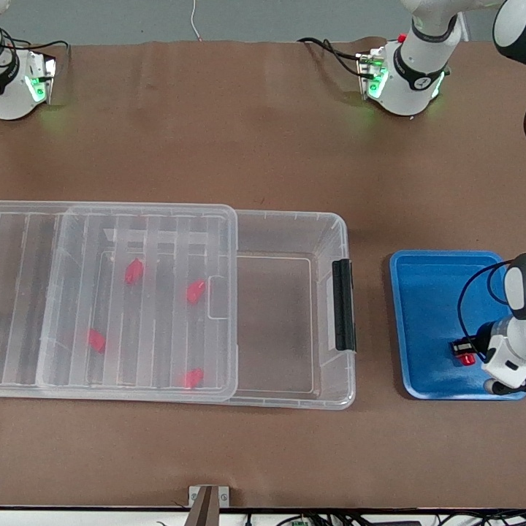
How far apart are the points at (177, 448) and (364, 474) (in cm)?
39.2
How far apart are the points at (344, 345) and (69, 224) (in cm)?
60.1
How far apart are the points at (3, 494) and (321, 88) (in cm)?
127.3
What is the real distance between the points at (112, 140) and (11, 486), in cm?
86.6
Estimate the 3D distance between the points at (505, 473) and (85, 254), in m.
0.970
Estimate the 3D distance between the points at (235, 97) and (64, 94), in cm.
48.4
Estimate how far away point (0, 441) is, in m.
1.011
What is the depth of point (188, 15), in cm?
253.5
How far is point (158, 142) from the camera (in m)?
1.270
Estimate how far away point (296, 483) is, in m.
0.976
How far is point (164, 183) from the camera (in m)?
1.230
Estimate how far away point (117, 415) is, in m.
1.028
